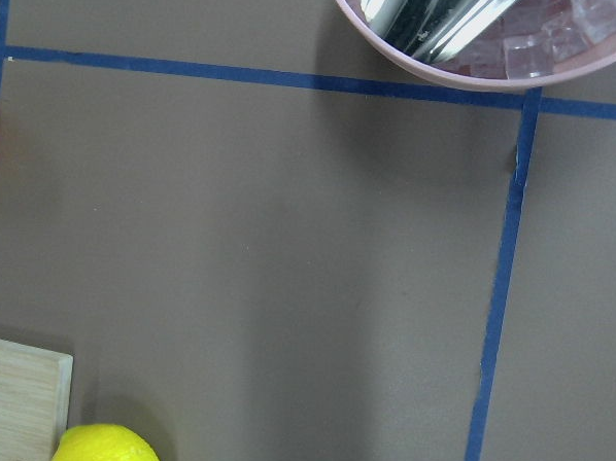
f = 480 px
Q1. How much farther away does the point at (11,18) sit than the point at (577,165)?
a. 6.8 cm b. 3.5 cm c. 1.7 cm
A1. a. 6.8 cm

Q2. Based on this photo, what's the distance between the point at (577,165) and the point at (315,158)?
a. 17.4 cm b. 26.6 cm
A2. a. 17.4 cm

Q3. Check whether the distance from the camera to the point at (74,206) is below 50 cm.
a. Yes b. No
A3. a. Yes

Q4. i need the depth for the point at (315,158)
a. 19.6 cm b. 58.7 cm c. 33.9 cm d. 101.6 cm
A4. c. 33.9 cm

